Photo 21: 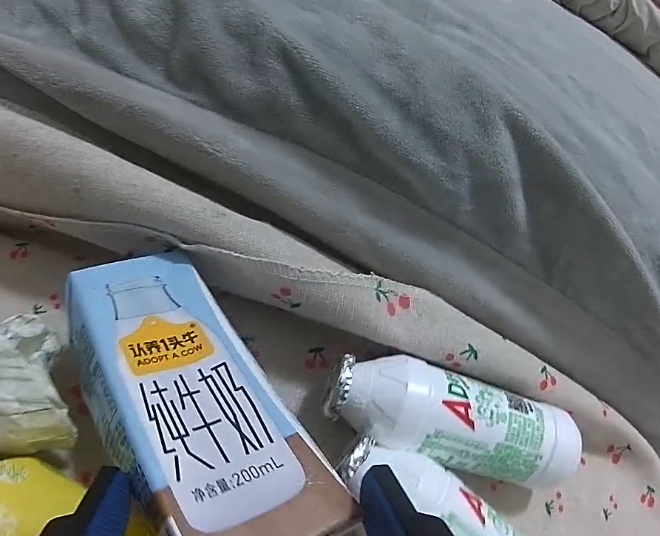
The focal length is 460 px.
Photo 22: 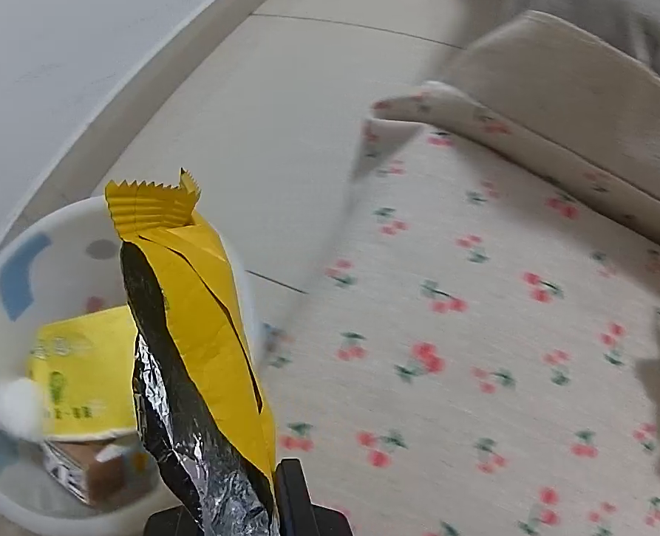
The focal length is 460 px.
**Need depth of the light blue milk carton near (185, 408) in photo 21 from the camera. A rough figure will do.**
~11cm

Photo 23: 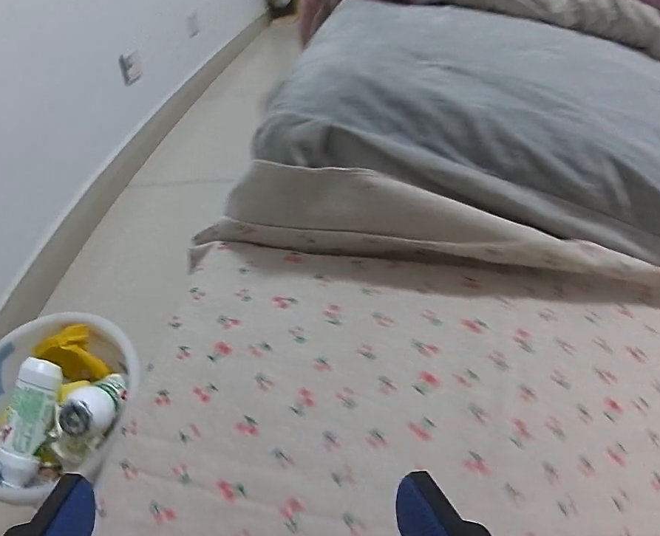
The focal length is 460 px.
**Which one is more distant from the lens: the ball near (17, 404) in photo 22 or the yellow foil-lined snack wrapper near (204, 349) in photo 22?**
the ball

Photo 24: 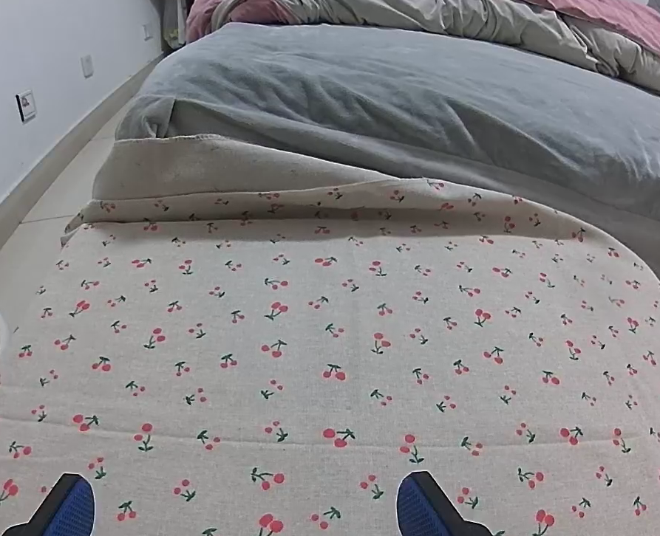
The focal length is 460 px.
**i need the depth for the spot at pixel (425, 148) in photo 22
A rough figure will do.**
~22cm

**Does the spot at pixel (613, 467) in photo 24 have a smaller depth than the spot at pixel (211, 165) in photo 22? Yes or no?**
yes

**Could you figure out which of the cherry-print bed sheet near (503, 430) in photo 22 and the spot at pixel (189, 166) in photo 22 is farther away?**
the spot at pixel (189, 166) in photo 22

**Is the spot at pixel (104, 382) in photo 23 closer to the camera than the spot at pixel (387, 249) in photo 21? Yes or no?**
no

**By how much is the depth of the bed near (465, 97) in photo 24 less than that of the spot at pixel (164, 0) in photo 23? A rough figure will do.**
83cm

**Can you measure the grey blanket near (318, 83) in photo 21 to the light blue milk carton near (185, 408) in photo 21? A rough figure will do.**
~12cm

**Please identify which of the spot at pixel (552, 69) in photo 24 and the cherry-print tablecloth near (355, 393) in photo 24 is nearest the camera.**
the cherry-print tablecloth near (355, 393) in photo 24

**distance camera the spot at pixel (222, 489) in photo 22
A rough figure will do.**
~8cm

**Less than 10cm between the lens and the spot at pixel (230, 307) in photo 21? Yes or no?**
no

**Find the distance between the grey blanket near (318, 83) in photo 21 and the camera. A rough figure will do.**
~16cm

